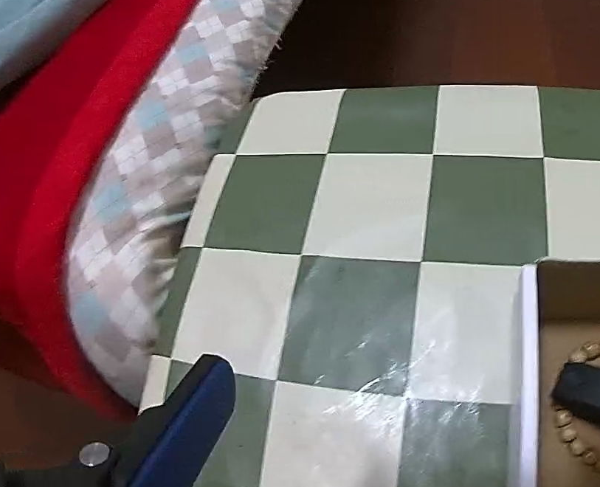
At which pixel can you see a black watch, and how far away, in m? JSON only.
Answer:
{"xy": [578, 389], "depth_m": 0.166}

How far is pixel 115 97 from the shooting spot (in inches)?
14.85

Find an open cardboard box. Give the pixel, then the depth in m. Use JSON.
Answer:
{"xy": [530, 389], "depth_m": 0.143}

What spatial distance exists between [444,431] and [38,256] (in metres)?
0.30

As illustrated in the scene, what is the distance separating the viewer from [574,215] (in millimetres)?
235

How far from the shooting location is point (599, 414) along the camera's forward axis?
0.16 meters

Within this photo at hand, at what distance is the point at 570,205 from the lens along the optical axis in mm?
239

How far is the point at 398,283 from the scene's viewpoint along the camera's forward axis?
25.5 cm

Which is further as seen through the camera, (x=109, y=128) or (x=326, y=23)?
(x=326, y=23)

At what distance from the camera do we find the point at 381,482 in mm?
208

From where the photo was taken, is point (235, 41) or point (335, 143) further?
point (235, 41)

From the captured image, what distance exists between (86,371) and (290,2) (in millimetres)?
464

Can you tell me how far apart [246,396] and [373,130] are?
19.8cm

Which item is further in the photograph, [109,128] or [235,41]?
[235,41]

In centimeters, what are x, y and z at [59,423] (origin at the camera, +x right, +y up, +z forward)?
(-52.9, -36.6, 80.5)

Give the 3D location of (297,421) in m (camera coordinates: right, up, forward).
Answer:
(-0.005, -0.097, 0.237)

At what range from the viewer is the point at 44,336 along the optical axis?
335mm

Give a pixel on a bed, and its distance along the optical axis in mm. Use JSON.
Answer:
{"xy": [83, 21], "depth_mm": 473}

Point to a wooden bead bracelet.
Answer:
(570, 437)

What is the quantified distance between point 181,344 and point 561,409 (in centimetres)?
22.6

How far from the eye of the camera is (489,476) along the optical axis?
19.1cm
